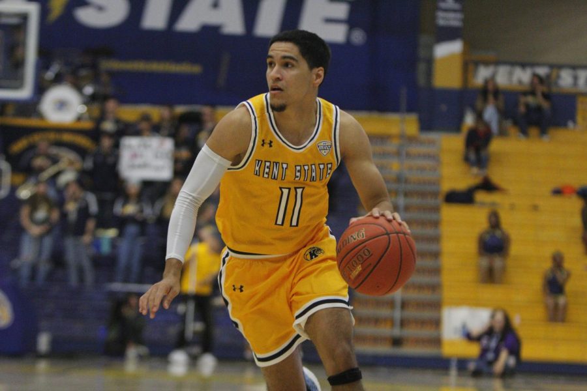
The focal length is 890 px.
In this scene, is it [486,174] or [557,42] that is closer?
[486,174]

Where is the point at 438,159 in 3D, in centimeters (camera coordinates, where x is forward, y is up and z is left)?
(1911, 78, -312)

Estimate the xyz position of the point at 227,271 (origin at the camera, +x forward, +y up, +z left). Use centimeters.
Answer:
(507, -43, 37)

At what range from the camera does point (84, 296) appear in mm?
14578

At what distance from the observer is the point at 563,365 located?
14.2 m

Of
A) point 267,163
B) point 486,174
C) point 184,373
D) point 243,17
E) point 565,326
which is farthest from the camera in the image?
point 243,17

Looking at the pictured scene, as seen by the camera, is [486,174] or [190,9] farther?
[190,9]

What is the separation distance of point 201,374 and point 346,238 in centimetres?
716

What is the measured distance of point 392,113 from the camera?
70.1 ft

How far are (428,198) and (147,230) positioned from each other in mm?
5677

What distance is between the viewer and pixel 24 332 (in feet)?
44.7

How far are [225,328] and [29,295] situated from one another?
3312mm

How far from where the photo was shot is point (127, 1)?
2180 cm

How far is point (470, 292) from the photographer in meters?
15.7

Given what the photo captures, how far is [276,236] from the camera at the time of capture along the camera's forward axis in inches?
193

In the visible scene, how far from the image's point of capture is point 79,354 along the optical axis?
14.1 metres

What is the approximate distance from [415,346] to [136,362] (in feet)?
15.5

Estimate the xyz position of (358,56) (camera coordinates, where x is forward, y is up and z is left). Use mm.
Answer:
(21609, 3384, -1577)

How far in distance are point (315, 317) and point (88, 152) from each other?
1483 centimetres

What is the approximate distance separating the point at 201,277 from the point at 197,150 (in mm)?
3392

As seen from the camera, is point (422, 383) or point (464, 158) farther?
point (464, 158)

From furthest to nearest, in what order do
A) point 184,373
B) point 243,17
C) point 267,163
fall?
point 243,17 → point 184,373 → point 267,163

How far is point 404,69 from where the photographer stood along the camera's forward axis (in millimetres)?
21641
